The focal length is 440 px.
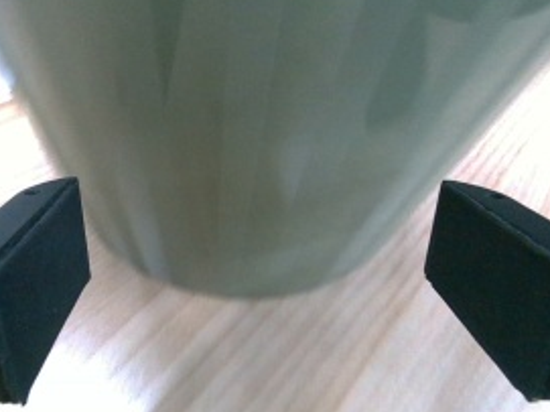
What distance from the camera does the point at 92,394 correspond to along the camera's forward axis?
142mm

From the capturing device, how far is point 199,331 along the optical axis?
0.525 ft

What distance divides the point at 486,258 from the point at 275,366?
0.301 ft

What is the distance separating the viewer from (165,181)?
112 mm

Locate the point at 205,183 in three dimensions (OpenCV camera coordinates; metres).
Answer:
(-0.018, -0.006, 0.111)

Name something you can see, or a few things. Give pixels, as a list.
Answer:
- bucket [250, 116]

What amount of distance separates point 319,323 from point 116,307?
7.7 cm

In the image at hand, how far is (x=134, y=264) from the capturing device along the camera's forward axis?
169 mm

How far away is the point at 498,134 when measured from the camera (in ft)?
0.808

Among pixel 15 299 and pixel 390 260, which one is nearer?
pixel 15 299

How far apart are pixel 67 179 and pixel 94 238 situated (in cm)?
9.0

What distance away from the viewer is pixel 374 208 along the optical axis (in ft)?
0.443

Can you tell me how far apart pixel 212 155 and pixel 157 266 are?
0.241ft

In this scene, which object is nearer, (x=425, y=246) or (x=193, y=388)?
(x=193, y=388)

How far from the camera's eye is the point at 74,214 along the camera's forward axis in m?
0.091

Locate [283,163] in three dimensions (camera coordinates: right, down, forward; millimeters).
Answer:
(2, -10, 104)

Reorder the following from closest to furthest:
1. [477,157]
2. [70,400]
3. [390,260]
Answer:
[70,400]
[390,260]
[477,157]

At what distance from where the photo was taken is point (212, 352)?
6.15 inches
